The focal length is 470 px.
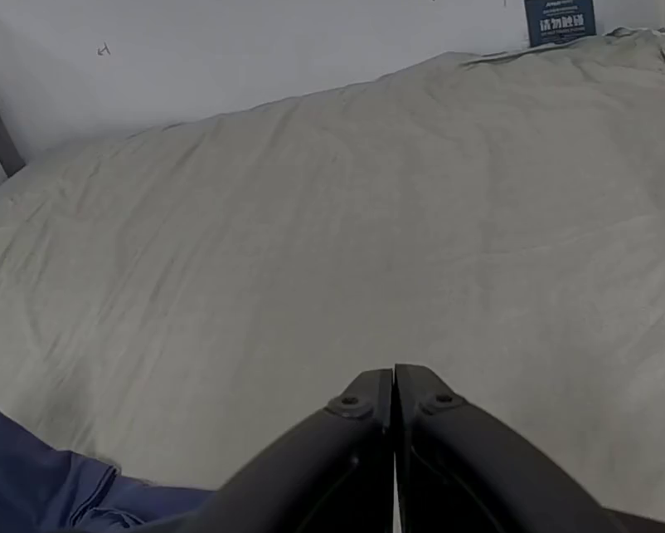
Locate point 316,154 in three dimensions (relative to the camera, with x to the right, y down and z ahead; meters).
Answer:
(-0.030, -0.191, 0.800)

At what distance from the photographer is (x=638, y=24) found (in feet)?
2.929

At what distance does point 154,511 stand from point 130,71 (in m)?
1.261

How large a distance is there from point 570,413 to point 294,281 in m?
0.335

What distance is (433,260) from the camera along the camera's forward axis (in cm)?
51.1

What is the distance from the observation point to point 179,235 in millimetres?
717

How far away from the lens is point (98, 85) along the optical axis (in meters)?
1.304

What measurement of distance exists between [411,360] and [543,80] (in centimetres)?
63.4

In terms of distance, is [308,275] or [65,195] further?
[65,195]

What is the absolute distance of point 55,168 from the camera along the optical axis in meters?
1.242

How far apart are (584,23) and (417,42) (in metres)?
0.431

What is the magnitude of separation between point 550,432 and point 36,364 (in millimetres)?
621

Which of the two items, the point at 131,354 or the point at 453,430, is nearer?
the point at 453,430

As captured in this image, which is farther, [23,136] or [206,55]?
[23,136]

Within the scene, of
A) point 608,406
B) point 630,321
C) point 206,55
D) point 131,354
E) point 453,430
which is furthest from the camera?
point 206,55

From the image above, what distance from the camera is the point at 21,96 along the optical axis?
1392 millimetres

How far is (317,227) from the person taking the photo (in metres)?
0.629

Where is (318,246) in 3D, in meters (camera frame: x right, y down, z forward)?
(-0.017, -0.024, 0.596)

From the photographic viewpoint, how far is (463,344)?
0.421 m

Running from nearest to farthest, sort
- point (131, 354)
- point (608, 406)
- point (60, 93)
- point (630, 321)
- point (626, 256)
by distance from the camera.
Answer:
point (608, 406), point (630, 321), point (626, 256), point (131, 354), point (60, 93)

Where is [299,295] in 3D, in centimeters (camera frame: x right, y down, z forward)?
(-3.7, 3.3, 54.0)

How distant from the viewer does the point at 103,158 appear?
1.177 metres

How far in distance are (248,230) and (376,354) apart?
307 mm
